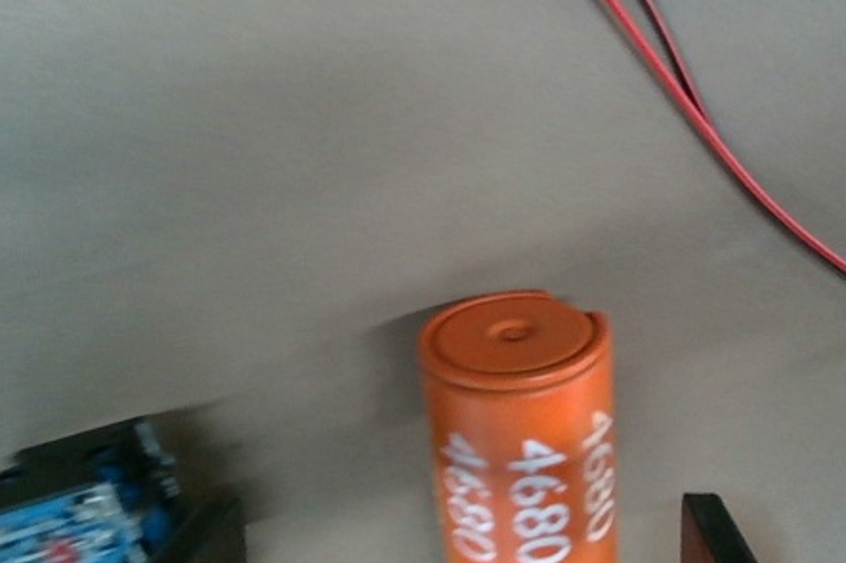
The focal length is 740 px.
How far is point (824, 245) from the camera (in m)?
0.204
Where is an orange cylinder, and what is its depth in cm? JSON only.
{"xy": [529, 485], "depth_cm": 16.4}
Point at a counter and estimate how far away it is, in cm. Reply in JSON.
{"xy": [281, 149], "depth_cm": 17.3}
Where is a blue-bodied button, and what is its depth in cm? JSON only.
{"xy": [62, 533], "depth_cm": 16.8}
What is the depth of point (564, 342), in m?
0.167
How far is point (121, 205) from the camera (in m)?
0.172
